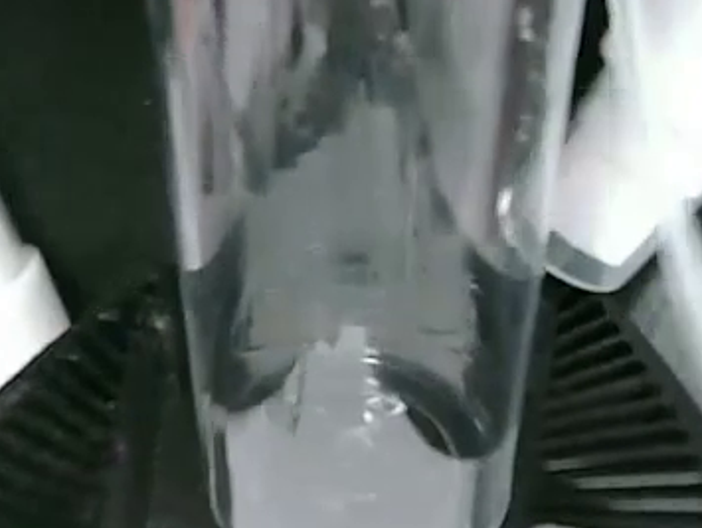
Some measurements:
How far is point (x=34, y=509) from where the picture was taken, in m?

0.091

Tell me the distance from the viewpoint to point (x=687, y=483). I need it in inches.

3.7

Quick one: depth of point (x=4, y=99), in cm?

12.0

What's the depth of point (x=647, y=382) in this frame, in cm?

10.4

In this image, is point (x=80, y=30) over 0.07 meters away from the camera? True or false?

true

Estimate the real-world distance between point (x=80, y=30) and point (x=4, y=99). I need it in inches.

0.6

